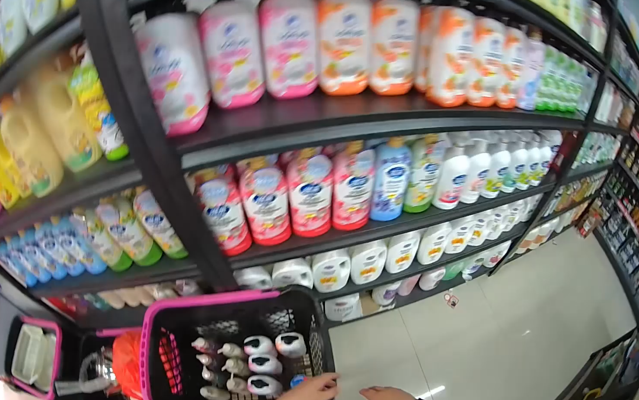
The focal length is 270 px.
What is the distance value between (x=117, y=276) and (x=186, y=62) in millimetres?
667

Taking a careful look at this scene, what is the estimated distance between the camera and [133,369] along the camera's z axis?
572 mm

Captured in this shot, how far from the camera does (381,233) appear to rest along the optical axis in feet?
2.524

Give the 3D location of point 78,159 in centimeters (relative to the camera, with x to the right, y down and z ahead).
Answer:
(-46.0, -8.9, 34.9)

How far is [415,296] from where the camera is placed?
50.62 inches

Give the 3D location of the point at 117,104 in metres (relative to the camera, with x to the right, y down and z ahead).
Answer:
(-0.297, -0.150, 0.292)

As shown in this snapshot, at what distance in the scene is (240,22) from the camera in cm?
37.7

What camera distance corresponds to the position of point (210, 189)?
1.608 ft

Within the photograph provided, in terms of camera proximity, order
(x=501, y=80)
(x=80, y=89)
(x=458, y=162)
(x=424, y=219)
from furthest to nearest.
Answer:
(x=424, y=219), (x=458, y=162), (x=501, y=80), (x=80, y=89)

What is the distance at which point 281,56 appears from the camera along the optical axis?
0.444 m

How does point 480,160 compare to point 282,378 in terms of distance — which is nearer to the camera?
point 480,160

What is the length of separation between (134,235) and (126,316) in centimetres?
68.2

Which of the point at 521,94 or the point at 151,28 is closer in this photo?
the point at 151,28

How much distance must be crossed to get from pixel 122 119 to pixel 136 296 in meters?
0.736

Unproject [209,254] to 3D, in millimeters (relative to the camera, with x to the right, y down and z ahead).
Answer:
(-272, 132, 607)

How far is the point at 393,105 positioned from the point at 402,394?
1.971 feet

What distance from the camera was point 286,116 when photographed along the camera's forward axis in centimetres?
52.2

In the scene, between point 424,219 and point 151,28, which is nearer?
point 151,28

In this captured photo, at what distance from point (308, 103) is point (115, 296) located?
0.982 m

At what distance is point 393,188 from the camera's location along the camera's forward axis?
65.0 cm

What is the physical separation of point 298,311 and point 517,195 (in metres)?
0.928

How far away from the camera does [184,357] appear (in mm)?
714

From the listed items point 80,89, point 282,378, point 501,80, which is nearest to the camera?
point 80,89
